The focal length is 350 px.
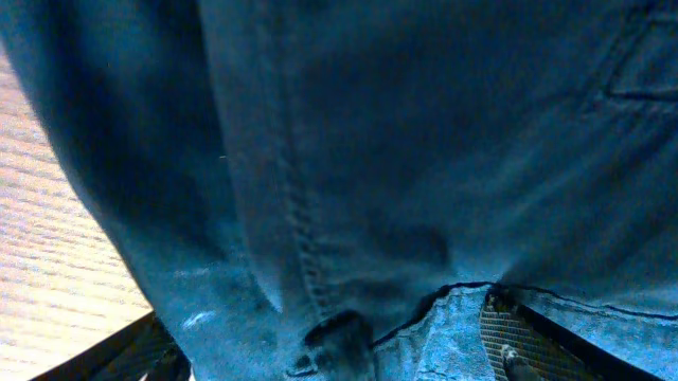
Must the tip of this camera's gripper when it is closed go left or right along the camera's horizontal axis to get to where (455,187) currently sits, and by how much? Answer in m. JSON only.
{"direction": "right", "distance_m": 0.029}

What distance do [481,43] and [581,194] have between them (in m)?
0.047

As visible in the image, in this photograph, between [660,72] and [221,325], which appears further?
[221,325]

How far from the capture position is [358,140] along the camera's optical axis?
7.8 cm

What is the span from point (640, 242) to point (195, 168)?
117 mm

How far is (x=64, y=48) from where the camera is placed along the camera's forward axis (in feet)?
0.223

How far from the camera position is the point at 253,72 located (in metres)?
0.071

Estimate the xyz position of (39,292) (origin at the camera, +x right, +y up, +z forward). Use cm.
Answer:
(-8.9, -3.0, 10.0)

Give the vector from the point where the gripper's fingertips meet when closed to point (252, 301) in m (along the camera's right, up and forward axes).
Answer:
(-0.024, 0.003, 0.000)

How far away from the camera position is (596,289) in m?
0.095

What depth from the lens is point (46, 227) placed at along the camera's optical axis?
90 mm

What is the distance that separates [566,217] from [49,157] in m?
0.129

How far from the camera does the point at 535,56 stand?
0.073 meters

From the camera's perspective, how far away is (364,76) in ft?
0.236

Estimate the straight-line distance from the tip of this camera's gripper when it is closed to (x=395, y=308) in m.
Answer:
0.017

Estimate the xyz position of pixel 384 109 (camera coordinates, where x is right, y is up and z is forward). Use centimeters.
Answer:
(0.9, 1.8, 7.6)

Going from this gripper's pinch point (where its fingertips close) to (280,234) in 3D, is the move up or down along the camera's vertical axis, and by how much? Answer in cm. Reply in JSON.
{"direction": "up", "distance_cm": 2.3}

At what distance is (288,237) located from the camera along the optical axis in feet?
0.287

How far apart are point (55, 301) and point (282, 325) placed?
0.069 meters

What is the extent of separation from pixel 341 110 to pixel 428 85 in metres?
0.020

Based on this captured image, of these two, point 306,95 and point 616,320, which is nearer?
point 306,95

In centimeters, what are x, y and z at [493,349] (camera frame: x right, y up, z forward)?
(3.9, -4.1, 8.9)

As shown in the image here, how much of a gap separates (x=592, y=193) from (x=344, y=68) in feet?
0.230

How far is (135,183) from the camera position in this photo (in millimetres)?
82

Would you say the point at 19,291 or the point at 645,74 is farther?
the point at 19,291
